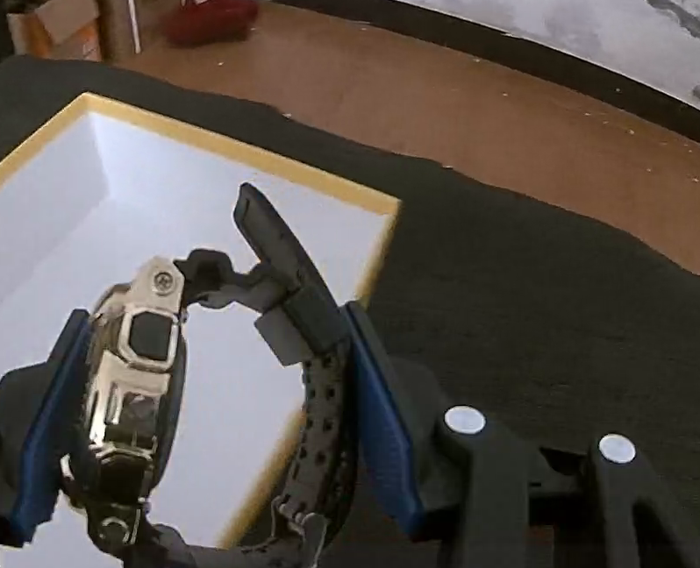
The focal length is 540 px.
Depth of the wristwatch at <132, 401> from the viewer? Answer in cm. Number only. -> 8.4
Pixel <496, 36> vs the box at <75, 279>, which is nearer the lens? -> box at <75, 279>
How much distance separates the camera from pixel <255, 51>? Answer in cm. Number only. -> 138.6
